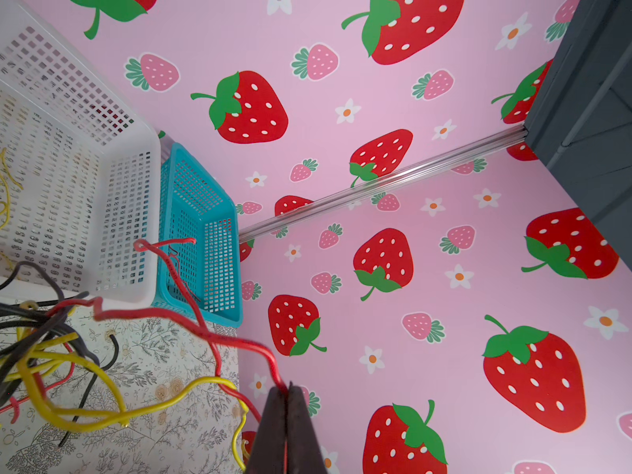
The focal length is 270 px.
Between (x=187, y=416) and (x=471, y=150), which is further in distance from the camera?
(x=471, y=150)

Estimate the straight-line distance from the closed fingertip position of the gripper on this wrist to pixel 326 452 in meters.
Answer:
0.707

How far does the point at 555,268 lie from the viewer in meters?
0.683

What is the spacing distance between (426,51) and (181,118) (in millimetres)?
545

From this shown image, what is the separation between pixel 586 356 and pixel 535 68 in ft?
1.978

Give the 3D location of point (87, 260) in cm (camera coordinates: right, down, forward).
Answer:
(-36.4, 3.5, 38.2)

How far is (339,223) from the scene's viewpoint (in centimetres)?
90.0

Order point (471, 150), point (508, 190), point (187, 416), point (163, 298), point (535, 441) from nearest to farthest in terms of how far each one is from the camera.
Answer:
point (163, 298) → point (187, 416) → point (535, 441) → point (508, 190) → point (471, 150)

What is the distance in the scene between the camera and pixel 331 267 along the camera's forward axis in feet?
2.755

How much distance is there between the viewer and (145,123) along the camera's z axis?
47.6 centimetres

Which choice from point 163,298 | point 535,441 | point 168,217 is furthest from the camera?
point 535,441

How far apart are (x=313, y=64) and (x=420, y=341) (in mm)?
649

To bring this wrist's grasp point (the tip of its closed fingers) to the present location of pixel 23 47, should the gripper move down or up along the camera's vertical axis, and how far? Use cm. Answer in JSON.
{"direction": "up", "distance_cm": 29.7}

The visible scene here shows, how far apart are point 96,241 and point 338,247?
63.2cm

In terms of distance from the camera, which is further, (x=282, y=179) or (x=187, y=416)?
(x=282, y=179)

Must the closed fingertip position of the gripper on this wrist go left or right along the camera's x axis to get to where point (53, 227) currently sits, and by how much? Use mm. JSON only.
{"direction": "left", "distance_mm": 374}

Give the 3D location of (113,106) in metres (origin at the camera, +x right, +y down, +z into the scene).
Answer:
(-0.351, -0.212, 0.430)

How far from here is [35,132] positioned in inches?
14.28

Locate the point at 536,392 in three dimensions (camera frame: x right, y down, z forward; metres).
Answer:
(0.454, 0.303, 0.596)

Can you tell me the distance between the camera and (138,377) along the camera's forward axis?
41.6cm

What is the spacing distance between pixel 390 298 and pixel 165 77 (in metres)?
0.720

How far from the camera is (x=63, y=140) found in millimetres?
402

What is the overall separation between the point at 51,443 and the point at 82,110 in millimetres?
459

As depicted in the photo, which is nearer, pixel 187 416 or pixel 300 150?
pixel 187 416

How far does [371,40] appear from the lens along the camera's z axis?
0.557 metres

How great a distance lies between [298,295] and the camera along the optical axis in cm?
83.1

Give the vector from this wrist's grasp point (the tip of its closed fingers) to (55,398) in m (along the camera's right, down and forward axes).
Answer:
(-0.324, 0.139, 0.205)
